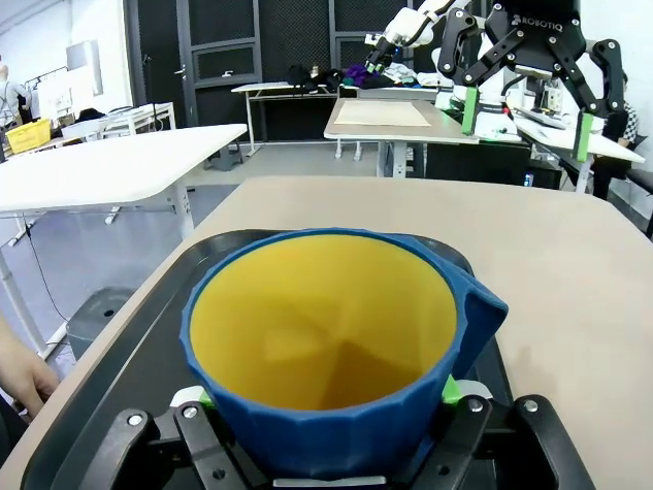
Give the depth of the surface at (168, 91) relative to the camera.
4.37 metres
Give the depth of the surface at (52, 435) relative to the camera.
0.16 metres
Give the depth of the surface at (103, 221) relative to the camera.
2.66 metres
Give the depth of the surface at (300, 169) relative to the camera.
3.41 metres
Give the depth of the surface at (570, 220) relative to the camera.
0.42 metres
